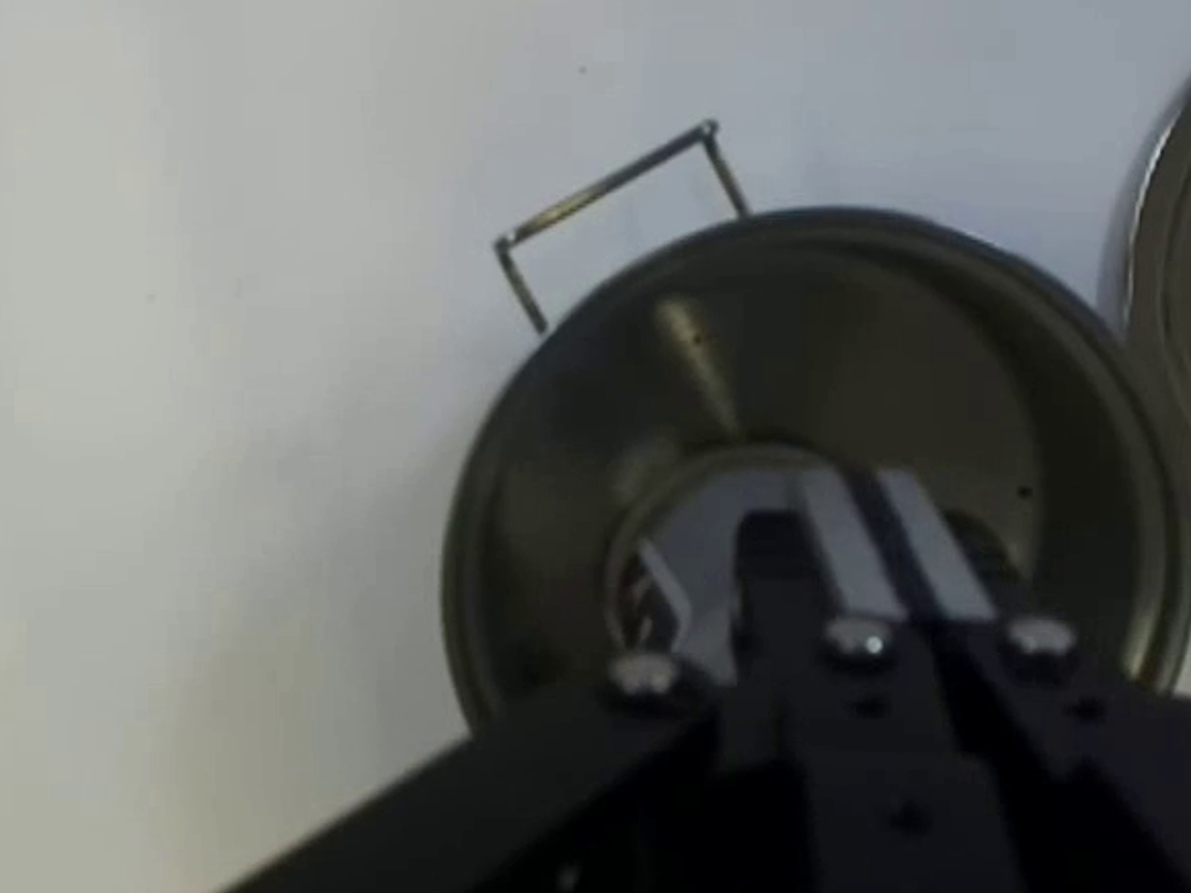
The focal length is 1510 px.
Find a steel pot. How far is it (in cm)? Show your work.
Position in the image: (824, 337)
Edge pixels: (482, 431), (1138, 393)
Span in pixels = sqrt((1138 - 482)**2 + (431 - 393)**2) = 657 px
Physical span ~ 9.2 cm
Distance from the camera = focal length * physical span / span in pixels = 1510 * 9.2 / 657 = 21.1 cm
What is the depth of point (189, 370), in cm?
22.7
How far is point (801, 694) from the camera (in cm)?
12.2
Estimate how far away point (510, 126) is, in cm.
22.2
